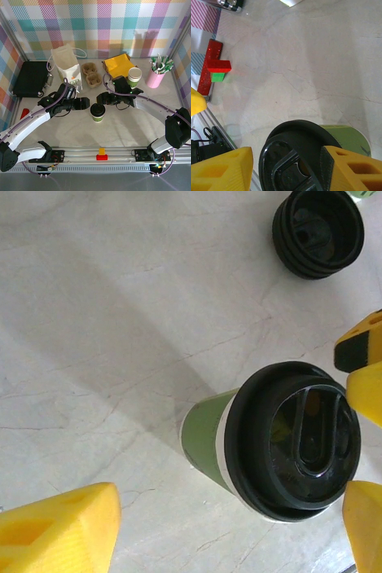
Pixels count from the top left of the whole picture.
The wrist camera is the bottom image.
In 3D, how far are the fingertips from the spare black lid @ (319, 226)?
approx 31.5 centimeters
